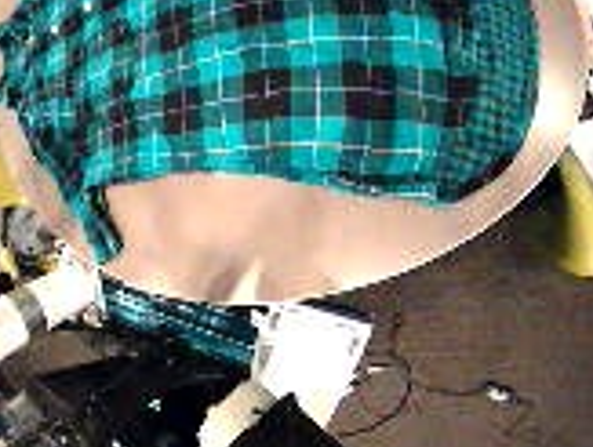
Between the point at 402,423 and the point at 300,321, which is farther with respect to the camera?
the point at 402,423

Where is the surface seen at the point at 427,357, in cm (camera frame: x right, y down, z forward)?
(55.6, 49.8, 100.8)

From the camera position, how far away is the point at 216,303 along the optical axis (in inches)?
11.53

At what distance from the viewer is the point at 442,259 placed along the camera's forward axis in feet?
3.09

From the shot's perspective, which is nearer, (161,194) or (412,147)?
(412,147)

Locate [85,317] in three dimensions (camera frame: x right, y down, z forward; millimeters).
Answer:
(-443, 185, 443)

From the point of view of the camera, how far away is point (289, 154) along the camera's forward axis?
0.766 feet

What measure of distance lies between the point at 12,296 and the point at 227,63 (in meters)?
0.47

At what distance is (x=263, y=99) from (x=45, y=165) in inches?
12.91

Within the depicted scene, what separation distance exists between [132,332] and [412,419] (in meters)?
1.29

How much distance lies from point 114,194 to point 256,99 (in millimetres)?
209

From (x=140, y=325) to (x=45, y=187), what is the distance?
0.992 feet

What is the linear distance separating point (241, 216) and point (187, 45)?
17.5 centimetres

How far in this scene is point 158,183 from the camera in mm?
279

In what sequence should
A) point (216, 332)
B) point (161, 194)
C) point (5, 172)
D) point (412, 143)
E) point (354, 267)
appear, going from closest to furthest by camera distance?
point (412, 143) < point (354, 267) < point (161, 194) < point (216, 332) < point (5, 172)

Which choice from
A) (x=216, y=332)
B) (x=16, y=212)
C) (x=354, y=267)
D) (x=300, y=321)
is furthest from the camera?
(x=16, y=212)

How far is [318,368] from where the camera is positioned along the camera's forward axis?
332 millimetres

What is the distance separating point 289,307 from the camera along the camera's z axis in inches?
13.07

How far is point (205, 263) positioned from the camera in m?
0.29

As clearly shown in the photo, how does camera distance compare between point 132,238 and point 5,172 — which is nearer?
point 132,238

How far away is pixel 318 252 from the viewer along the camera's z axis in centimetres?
25.4

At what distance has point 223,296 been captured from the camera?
0.949ft

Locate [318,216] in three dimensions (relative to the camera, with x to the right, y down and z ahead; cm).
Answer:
(1.9, -0.7, 24.8)
